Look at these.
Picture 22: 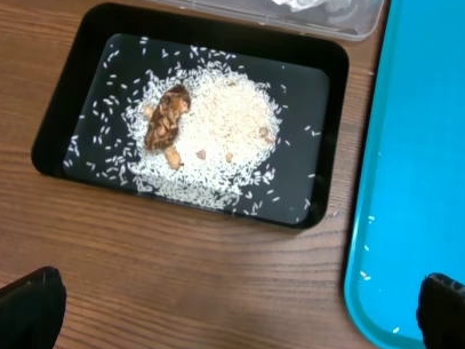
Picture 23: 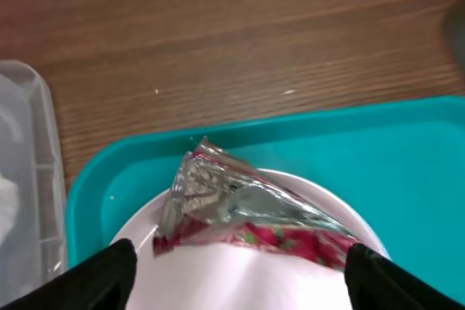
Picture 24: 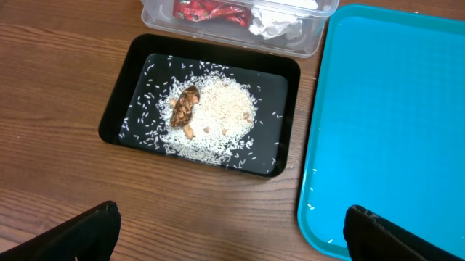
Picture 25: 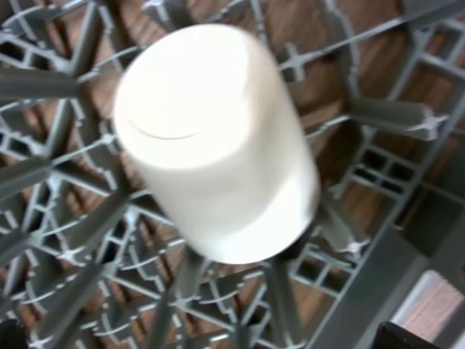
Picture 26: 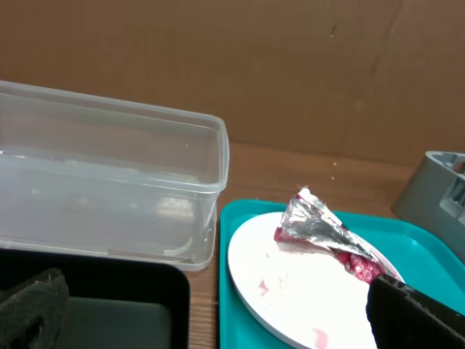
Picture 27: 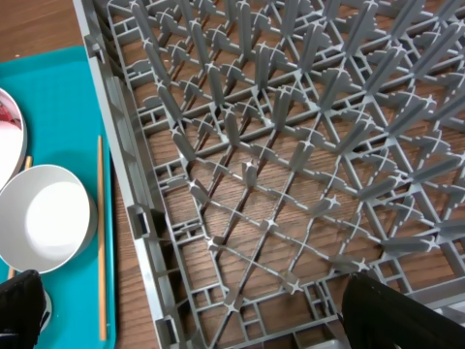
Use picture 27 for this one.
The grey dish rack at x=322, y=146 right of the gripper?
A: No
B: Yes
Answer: B: Yes
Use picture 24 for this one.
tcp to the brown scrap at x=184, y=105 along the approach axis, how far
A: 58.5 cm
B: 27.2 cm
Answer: B: 27.2 cm
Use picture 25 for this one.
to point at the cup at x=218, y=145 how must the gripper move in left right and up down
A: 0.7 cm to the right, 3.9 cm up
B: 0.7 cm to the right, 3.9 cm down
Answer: A: 0.7 cm to the right, 3.9 cm up
